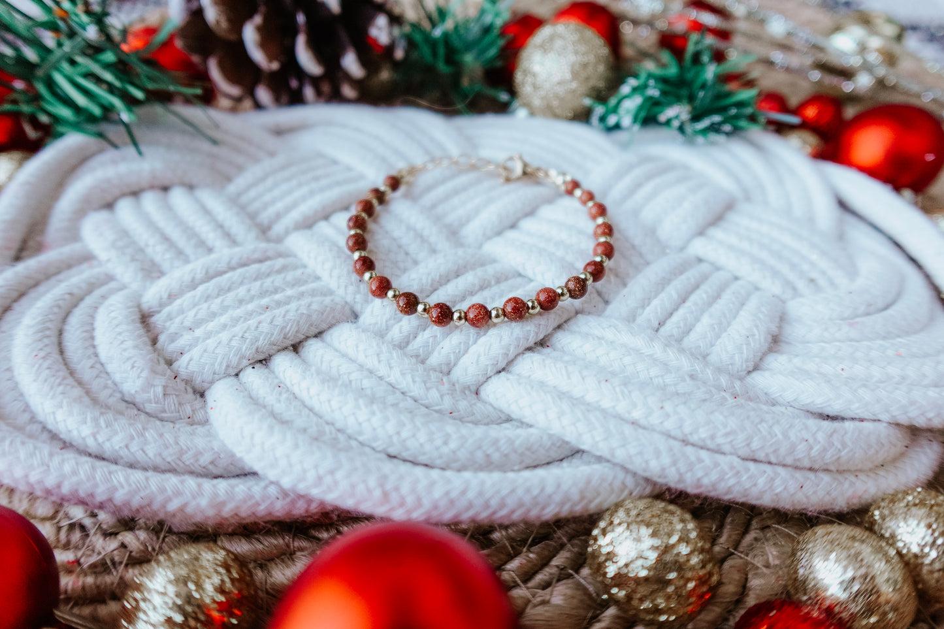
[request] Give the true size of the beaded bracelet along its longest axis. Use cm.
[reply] 6.2 cm.
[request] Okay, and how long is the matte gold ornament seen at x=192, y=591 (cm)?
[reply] 2.4 cm.
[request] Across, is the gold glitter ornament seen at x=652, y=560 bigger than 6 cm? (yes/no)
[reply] No.
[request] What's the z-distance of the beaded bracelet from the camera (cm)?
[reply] 18.4 cm.
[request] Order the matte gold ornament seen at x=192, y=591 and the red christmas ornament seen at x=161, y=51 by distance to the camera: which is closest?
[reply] The matte gold ornament.
